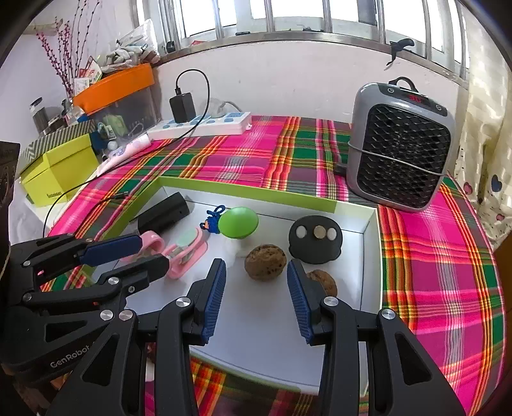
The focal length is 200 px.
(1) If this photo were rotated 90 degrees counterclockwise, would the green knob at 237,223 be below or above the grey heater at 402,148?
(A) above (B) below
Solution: B
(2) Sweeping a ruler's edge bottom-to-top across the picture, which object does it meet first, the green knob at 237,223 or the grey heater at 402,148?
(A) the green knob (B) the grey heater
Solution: A
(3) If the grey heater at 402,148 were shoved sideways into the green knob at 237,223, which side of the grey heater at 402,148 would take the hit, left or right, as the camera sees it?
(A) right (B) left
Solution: B
